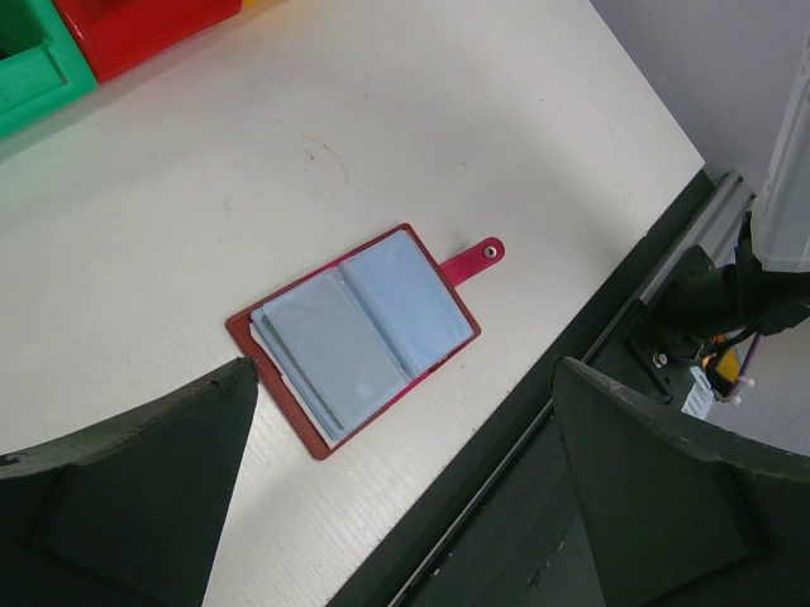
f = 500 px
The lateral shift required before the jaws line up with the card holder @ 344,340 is 4 centimetres left.
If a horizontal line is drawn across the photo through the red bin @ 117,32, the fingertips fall below it.
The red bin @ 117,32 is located 27 centimetres from the end effector's fingertips.
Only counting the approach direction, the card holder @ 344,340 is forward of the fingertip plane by 11 centimetres.
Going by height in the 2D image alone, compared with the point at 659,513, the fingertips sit higher.
